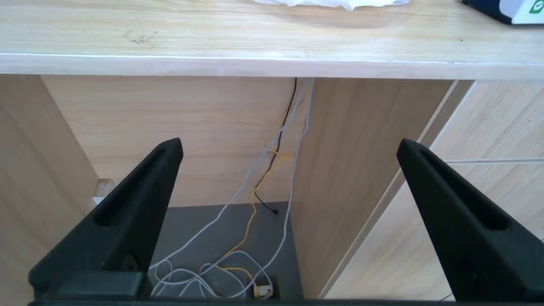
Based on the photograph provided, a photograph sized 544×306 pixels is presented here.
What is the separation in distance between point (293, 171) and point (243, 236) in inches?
13.46

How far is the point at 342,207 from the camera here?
65.2 centimetres

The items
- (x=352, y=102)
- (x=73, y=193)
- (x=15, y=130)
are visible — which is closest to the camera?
(x=352, y=102)

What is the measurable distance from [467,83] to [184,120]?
2.481 feet

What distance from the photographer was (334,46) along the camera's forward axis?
286 mm

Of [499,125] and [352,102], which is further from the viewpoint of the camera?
[352,102]

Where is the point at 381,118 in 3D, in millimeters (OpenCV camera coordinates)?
(186, -66, 474)

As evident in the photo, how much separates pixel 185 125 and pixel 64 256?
34.09 inches

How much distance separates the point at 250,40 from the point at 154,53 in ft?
0.307

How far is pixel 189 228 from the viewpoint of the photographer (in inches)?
45.78

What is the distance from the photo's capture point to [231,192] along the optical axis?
3.892ft

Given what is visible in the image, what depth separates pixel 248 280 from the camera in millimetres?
1050

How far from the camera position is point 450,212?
0.311 feet

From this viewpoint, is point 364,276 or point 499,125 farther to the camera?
point 364,276

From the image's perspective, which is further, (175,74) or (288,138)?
(288,138)

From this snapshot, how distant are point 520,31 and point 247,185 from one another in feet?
3.123

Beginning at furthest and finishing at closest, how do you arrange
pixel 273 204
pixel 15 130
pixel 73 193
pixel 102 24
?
pixel 273 204 → pixel 73 193 → pixel 15 130 → pixel 102 24

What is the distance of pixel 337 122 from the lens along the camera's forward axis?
0.659m

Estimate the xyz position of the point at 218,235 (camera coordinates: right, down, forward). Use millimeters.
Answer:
(-221, 322, 1147)

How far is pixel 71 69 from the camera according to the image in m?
0.248

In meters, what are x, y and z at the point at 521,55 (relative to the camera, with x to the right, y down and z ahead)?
(0.274, -0.112, 0.304)

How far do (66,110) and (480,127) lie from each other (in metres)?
0.984

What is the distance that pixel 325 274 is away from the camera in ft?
2.613
